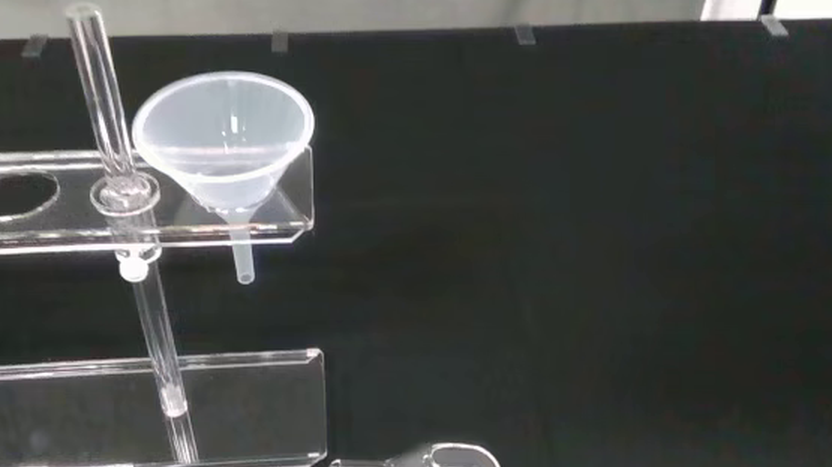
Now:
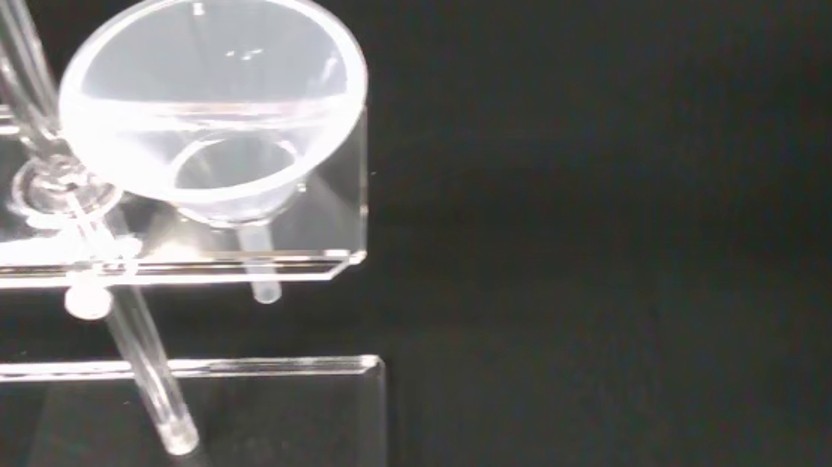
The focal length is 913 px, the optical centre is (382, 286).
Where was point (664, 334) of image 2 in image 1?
[523, 330]
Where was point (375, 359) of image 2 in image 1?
[317, 351]
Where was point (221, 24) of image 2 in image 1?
[227, 96]
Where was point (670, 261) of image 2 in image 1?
[527, 284]
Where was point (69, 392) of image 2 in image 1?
[88, 381]
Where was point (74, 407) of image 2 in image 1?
[92, 390]
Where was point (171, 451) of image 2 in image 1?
[167, 413]
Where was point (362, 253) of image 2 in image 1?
[313, 222]
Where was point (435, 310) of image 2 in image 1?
[359, 320]
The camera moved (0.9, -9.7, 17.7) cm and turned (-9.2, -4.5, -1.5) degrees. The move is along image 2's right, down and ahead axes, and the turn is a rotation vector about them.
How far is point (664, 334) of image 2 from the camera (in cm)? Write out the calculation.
Same point in image 1: (523, 330)
Lens distortion: small
Without the rotation = (523, 330) rotated by (9.2, 4.5, 1.5) degrees = (599, 187)
Parallax in y = 187 − 334 = -147 px
Pixels from centre = 187 − 286 = -99 px
Depth = (focal length × move down − pixels from centre × move ahead) ÷ parallax = (913 × (-9.7) − (-99) × 17.7) ÷ (-147) = (-8856.1 − (-1752.3)) ÷ (-147) = -7103.8 ÷ (-147) = 48.3 cm
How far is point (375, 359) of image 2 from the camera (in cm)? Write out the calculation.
Same point in image 1: (317, 351)
Lens distortion: small
Without the rotation = (317, 351) rotated by (9.2, 4.5, 1.5) degrees = (389, 203)
Parallax in y = 203 − 359 = -156 px
Pixels from centre = 203 − 286 = -83 px
Depth = (focal length × move down − pixels from centre × move ahead) ÷ parallax = (913 × (-9.7) − (-83) × 17.7) ÷ (-156) = (-8856.1 − (-1469.1)) ÷ (-156) = -7387 ÷ (-156) = 47.4 cm
